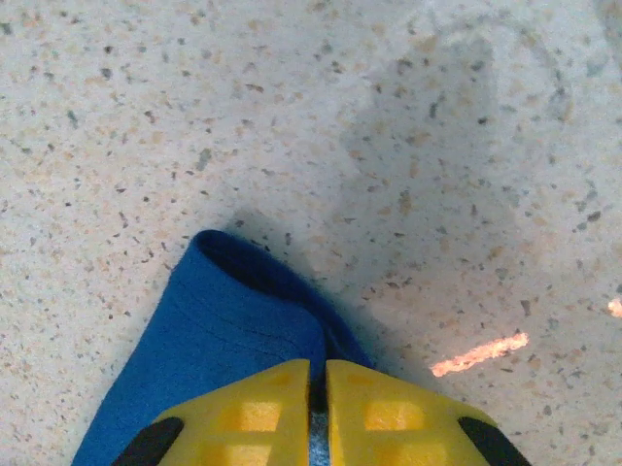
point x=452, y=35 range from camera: 3.4 inches
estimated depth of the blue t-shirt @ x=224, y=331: 4.6 inches
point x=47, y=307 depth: 5.9 inches
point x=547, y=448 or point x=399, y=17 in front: point x=399, y=17
